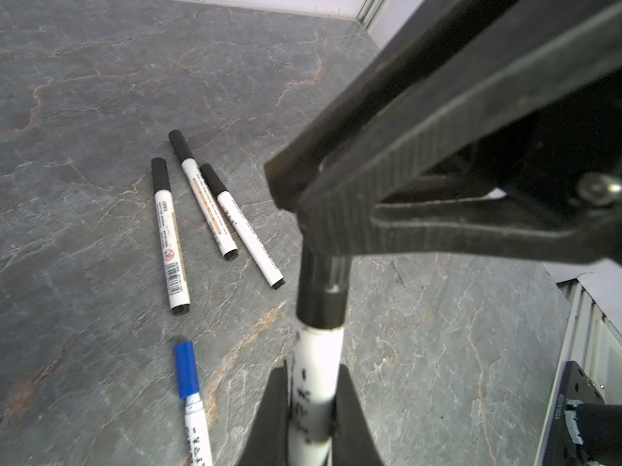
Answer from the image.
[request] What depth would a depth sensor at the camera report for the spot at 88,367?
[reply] roughly 0.181 metres
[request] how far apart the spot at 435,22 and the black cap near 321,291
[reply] roughly 0.061 metres
